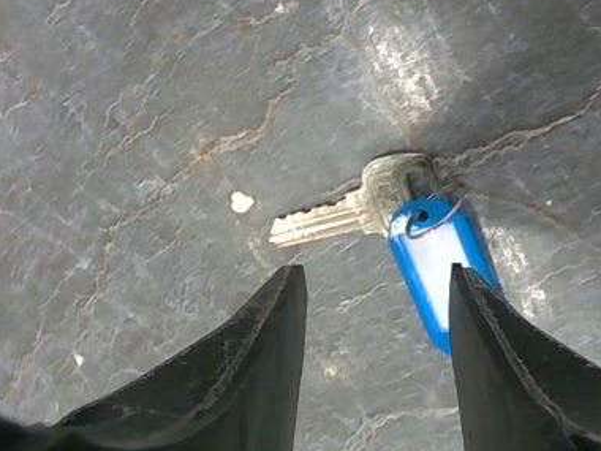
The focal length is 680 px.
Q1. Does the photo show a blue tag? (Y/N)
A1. Y

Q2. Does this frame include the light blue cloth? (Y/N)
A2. N

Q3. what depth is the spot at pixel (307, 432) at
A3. 8.6 inches

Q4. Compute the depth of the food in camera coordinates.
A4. Can't see any food

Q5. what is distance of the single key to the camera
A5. 7.1 inches

